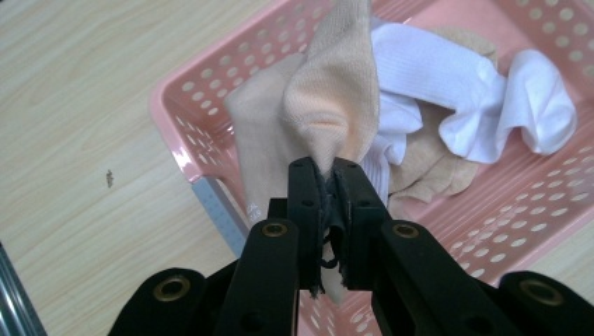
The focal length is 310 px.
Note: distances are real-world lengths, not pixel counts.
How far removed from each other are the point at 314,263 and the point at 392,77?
0.189 meters

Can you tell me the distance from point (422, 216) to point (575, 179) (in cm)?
9.9

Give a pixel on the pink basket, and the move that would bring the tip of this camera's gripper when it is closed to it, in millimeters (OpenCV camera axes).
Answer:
(184,161), offset (-77, -11, 67)

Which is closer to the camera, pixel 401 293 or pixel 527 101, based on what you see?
pixel 401 293

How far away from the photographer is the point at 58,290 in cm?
26.1

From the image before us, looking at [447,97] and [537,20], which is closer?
[447,97]

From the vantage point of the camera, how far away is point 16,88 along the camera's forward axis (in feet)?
0.950

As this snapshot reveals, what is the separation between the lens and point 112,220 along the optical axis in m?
0.266

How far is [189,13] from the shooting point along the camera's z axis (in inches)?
11.34

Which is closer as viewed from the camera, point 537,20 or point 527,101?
point 527,101

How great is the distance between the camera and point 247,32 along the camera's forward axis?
195 mm

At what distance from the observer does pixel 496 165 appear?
24.7 cm

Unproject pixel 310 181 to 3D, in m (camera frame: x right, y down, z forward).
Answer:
(0.004, 0.004, 0.095)

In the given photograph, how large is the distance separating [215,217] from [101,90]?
0.662 feet

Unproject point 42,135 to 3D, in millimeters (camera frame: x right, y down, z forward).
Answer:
(-237, -31, 281)

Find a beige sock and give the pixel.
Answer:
[329, 105]

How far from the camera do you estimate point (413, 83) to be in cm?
22.2

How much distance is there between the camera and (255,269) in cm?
6.0

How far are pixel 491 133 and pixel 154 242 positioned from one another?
28.9cm
